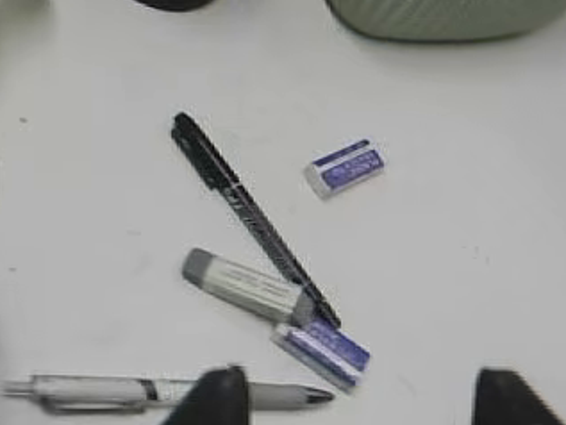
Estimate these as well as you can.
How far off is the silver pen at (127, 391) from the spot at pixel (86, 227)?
Roughly 8.3 centimetres.
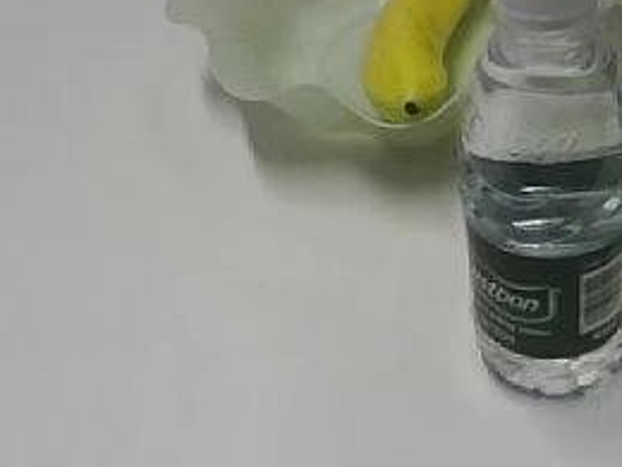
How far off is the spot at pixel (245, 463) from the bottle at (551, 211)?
Roughly 15.0 centimetres.
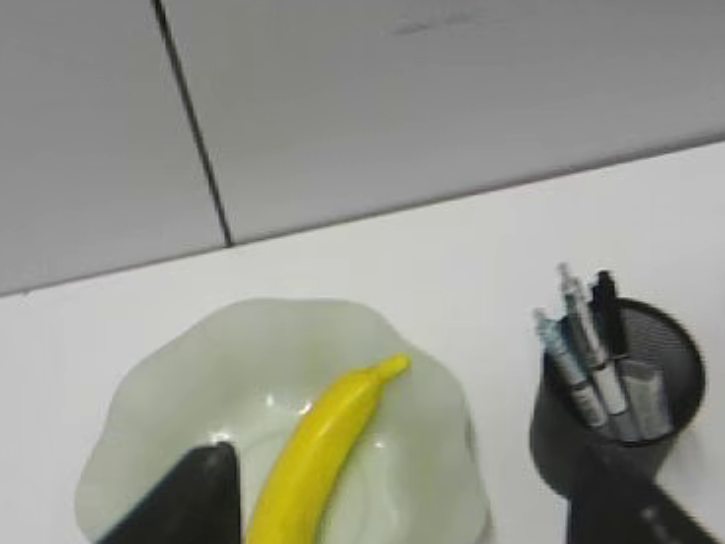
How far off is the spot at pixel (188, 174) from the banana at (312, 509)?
Roughly 21.4 centimetres.
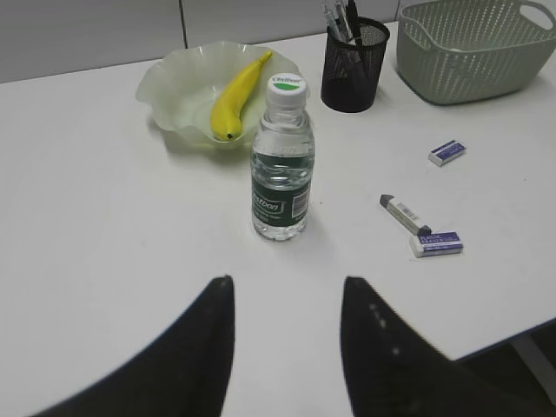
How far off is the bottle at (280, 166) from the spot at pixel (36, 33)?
Roughly 44.6 centimetres.
